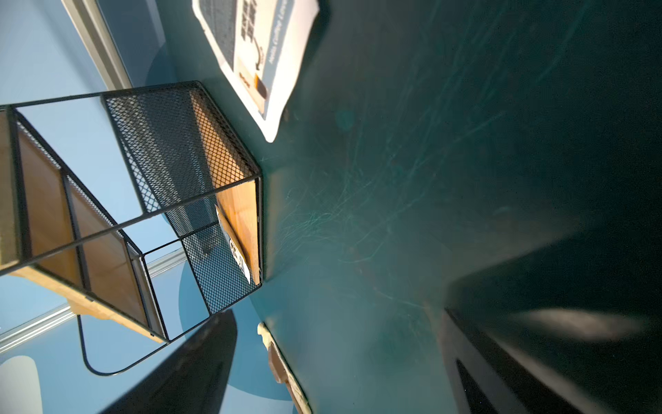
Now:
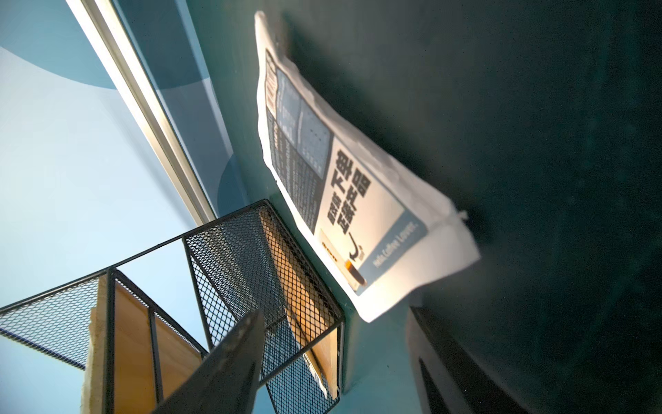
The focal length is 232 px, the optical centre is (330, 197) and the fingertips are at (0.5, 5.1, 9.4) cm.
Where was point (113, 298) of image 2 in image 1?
[18, 139]
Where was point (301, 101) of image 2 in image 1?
out of view
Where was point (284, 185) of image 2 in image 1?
[210, 26]
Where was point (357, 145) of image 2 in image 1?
out of view
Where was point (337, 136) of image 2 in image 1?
out of view
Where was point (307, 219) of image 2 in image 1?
[228, 55]
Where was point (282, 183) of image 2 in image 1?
[208, 25]
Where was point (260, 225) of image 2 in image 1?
[193, 117]
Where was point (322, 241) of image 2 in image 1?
[239, 72]
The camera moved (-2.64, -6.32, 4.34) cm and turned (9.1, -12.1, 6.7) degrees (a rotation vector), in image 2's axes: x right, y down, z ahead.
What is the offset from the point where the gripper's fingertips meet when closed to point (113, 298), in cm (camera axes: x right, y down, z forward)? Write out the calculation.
In image 1: (18, 139)
Lens distortion: small, but non-square pixels can throw off triangulation
Depth by eye ≈ 19.8 cm
Right of the camera ≈ -18.6 cm
Down from the camera ≈ 8.1 cm
Offset = (right, down, depth) - fingertips = (-18.6, 8.1, 19.8) - (0.5, 5.1, 9.4) = (-19.1, 3.0, 10.4) cm
If I closed now, would that point be between the fingertips? no
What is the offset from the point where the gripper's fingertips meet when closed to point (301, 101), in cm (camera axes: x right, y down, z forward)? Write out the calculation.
In image 1: out of view, so can't triangulate
Depth by eye ≈ 9.7 cm
Right of the camera ≈ -1.2 cm
Down from the camera ≈ -3.7 cm
Offset = (right, down, depth) - fingertips = (-1.2, -3.7, 9.7) - (0.5, 5.1, 9.4) = (-1.7, -8.8, 0.3) cm
If I closed now, would that point be between the fingertips? no
